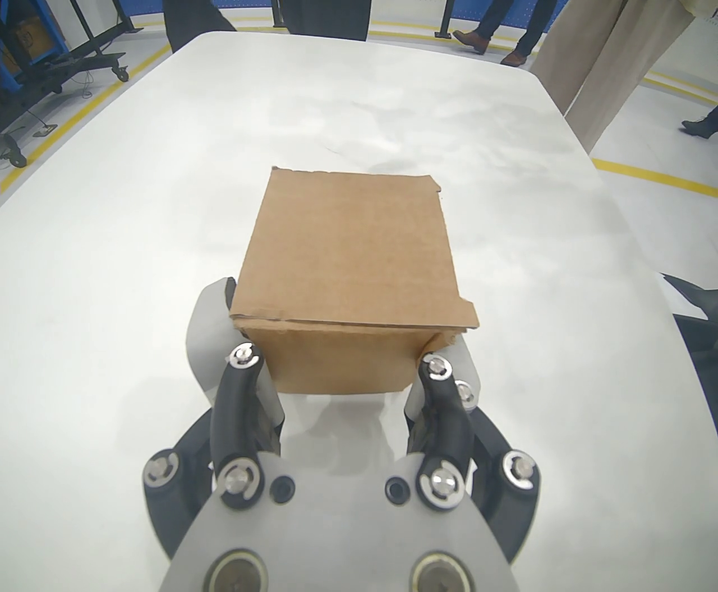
Between the spot at (121, 521) and the spot at (462, 272), the more distant from the lens is the spot at (462, 272).
The spot at (87, 448) is at a depth of 13.0 centimetres.
Measured from the camera, the spot at (493, 339) is 17.5 centimetres away.
